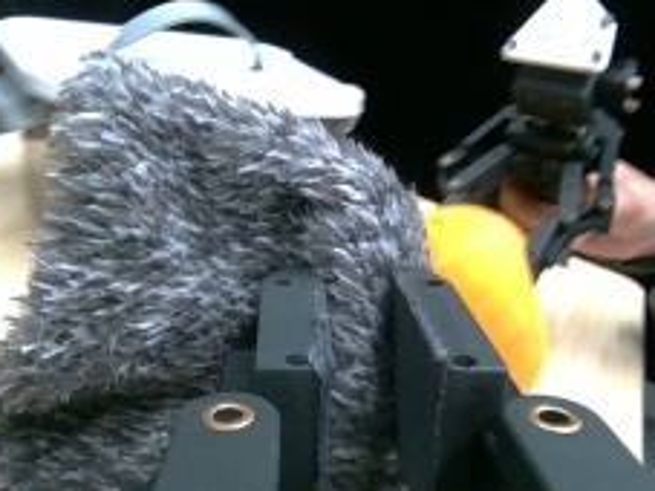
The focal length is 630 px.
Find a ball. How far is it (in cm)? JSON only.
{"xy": [486, 287], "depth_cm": 28.2}
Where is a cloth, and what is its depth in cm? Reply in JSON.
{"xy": [177, 275], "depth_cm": 10.2}
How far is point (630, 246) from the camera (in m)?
0.43
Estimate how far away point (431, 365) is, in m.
0.08
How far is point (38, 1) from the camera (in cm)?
168.9
